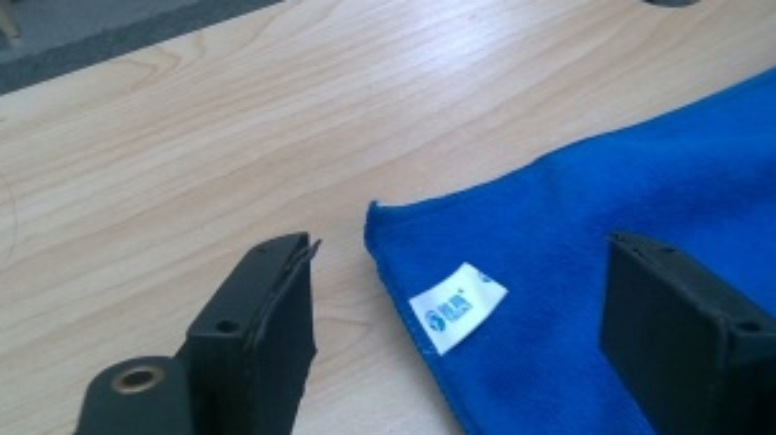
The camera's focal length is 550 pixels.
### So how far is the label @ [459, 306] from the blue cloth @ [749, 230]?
Approximately 4.6 inches.

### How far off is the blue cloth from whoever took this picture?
Approximately 8.2 inches.

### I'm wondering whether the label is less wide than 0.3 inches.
No.

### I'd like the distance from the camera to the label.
Approximately 7.5 inches.

